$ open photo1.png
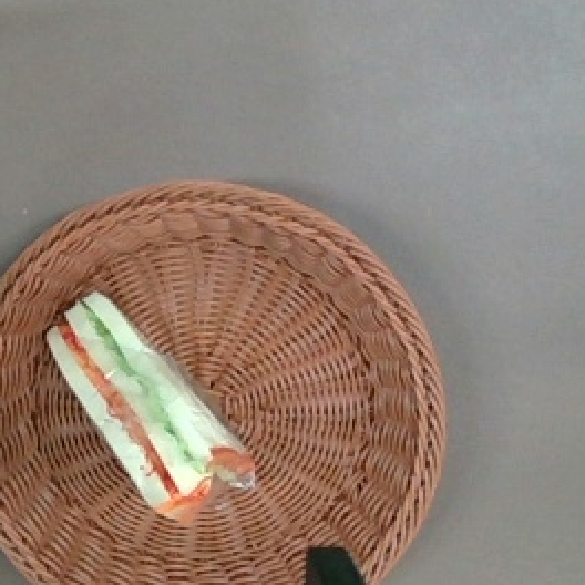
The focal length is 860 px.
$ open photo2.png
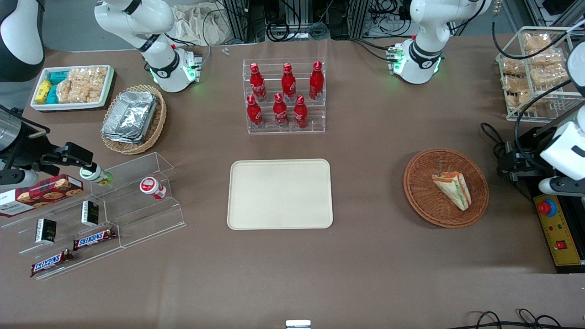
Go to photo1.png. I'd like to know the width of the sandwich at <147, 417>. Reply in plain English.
The real-world width of the sandwich at <147, 417> is close to 0.057 m.
